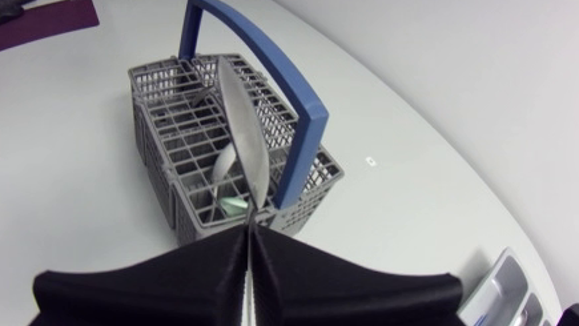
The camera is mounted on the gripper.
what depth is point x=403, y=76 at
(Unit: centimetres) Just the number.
68.5
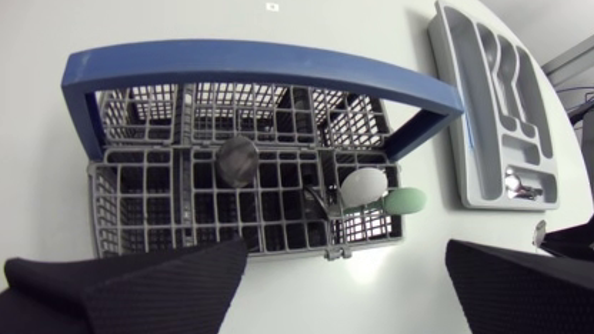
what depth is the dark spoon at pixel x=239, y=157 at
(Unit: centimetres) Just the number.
19.5
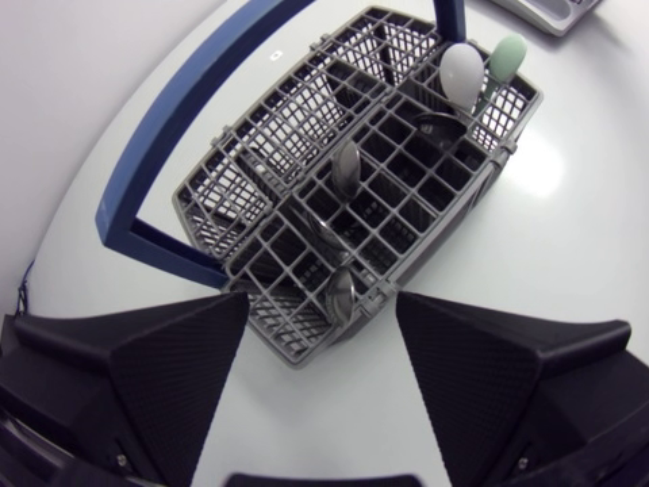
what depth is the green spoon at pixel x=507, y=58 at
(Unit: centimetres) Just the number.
12.9
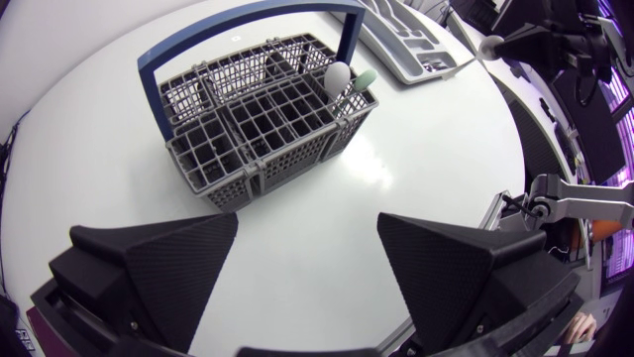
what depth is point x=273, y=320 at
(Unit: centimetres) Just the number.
23.2
